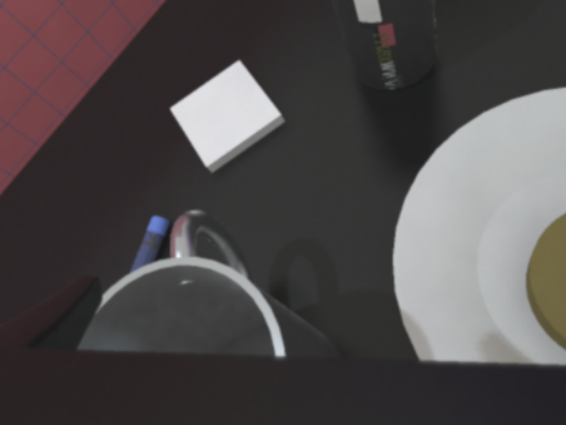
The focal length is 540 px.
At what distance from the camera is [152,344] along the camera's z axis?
23.3 cm

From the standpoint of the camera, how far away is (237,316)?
0.267m

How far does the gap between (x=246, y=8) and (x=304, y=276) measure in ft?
0.674

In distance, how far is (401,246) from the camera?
0.266 meters

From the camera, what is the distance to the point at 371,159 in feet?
1.025

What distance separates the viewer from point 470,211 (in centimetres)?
27.6

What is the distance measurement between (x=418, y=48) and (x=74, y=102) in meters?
0.564

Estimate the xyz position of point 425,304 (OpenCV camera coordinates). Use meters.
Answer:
(0.068, 0.043, 0.257)

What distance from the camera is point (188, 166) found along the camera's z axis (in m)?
0.349

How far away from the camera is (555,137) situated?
10.74 inches

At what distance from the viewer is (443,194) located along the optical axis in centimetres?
27.6

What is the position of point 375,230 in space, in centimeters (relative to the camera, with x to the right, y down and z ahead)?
(5.1, 1.0, 29.6)
